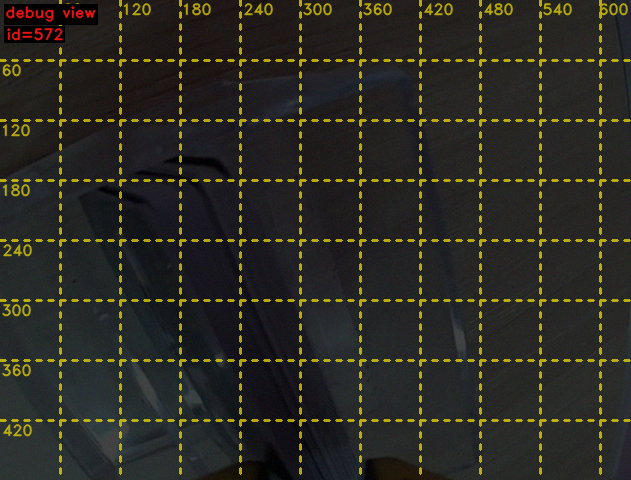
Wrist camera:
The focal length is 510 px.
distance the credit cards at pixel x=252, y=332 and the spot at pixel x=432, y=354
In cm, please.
My estimate is 12.5 cm.
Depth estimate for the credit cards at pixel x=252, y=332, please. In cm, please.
Close to 7.8 cm.
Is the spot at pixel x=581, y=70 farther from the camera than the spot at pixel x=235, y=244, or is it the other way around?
That would be the spot at pixel x=581, y=70.
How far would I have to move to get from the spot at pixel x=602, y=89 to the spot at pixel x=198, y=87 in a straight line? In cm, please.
Around 15.3 cm, point to point.
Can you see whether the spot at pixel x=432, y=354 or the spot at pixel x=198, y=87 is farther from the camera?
The spot at pixel x=432, y=354, it's more distant.
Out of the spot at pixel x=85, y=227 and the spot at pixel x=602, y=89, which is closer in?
The spot at pixel x=85, y=227 is the nearer one.
